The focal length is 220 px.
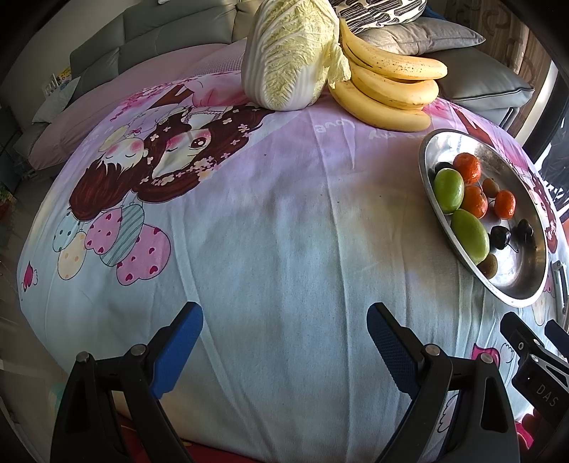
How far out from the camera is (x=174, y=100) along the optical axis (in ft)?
0.954

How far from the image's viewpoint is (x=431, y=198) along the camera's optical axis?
0.150 m

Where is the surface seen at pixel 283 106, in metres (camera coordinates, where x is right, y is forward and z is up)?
(0.000, 0.238, 0.176)

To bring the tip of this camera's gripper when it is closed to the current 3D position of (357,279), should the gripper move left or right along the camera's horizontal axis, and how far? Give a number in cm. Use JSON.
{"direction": "right", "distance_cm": 5.5}

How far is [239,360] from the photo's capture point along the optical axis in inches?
5.16

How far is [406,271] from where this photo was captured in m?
0.153

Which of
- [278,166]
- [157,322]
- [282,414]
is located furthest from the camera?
[278,166]

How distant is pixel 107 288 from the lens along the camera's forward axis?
156 millimetres

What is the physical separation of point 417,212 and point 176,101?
39.9 centimetres

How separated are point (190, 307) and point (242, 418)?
8.9 centimetres

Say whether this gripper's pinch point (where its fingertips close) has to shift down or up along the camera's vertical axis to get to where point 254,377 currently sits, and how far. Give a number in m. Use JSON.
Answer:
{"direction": "down", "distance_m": 0.053}

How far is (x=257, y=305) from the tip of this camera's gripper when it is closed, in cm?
2.6

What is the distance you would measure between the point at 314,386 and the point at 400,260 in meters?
0.116

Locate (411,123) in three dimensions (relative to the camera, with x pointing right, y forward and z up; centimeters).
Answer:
(17.2, 22.3, 16.3)

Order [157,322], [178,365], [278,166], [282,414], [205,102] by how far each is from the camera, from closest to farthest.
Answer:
[178,365]
[282,414]
[157,322]
[278,166]
[205,102]

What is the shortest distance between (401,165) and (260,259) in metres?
0.181

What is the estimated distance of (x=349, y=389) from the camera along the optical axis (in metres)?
0.119

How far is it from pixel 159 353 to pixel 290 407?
9.9cm

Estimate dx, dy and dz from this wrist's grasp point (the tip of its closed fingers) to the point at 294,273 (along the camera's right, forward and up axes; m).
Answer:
(0.008, 0.027, 0.014)

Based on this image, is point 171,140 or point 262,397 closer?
point 262,397

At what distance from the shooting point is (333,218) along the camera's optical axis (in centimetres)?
17.6

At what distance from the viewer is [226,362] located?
0.131 meters

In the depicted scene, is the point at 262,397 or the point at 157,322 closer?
the point at 262,397

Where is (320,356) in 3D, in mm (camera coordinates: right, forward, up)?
(25, 131, -74)

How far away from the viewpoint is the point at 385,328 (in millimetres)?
88

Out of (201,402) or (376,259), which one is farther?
(376,259)

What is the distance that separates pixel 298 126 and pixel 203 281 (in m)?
0.199
